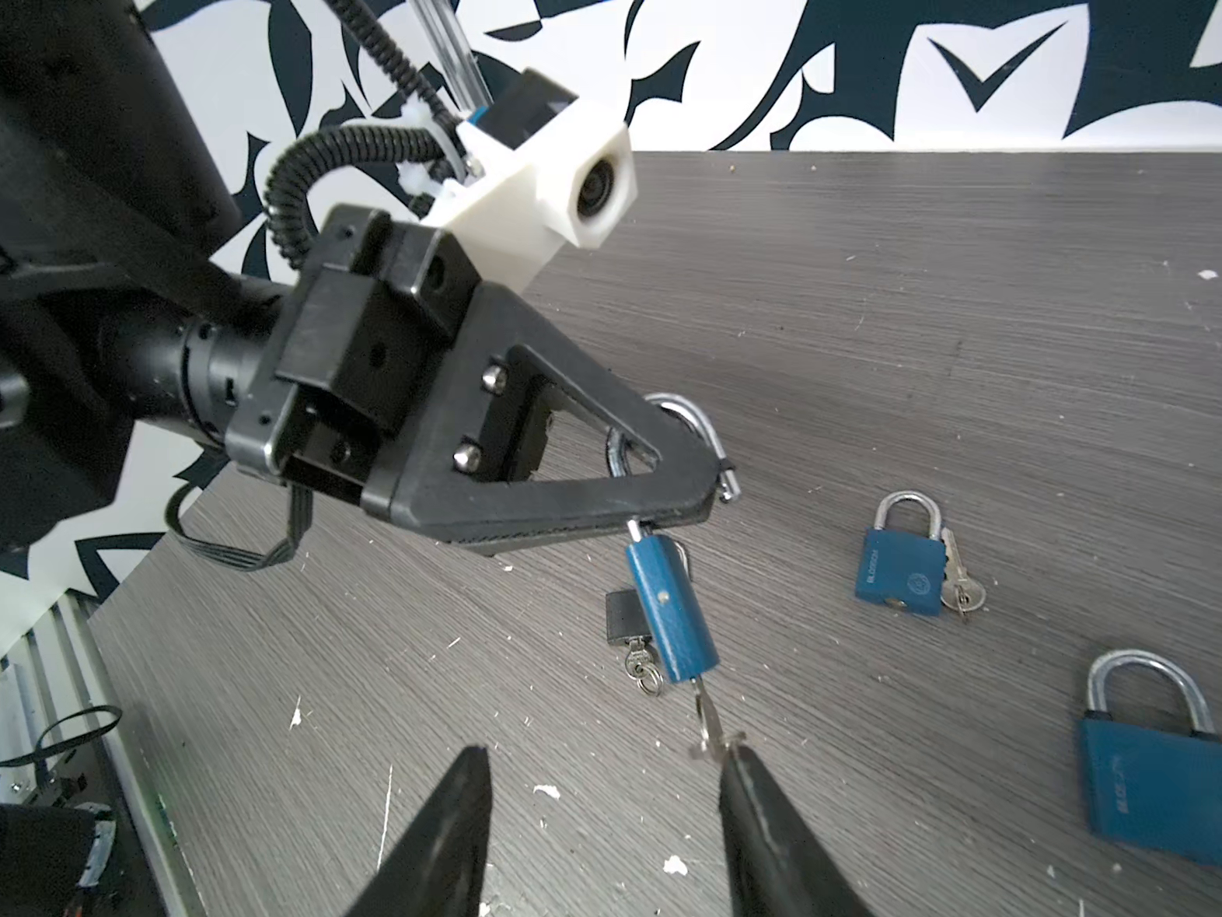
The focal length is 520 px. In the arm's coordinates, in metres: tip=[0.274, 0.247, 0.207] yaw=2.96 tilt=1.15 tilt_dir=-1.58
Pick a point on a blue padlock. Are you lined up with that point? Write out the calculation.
Blue padlock: at (671, 615)
Spot straight below the gripper: (760, 844)
Error right in the image ≈ 0.010 m (measured in the arm's xy plane; from this camera angle, the point appears left of the landing spot)
Error up in the image ≈ 0.034 m
Image right, in the arm's axes = (cos(yaw), sin(yaw)) = (cos(2.96), sin(2.96)) = (-0.984, 0.181)
Image up, in the arm's axes = (-sin(yaw), cos(yaw)) = (-0.181, -0.984)
Move = error right * image right + error up * image up = 0.010 * (-0.984, 0.181) + 0.034 * (-0.181, -0.984) = (-0.016, -0.032) m
Goal = tip + move = (0.274, 0.247) + (-0.016, -0.032) = (0.258, 0.215) m
Distance to move = sqrt((-0.016)^2 + (-0.032)^2) = 0.036 m
Lined up (within 0.02 m)? 0.036 >= 0.02, so no
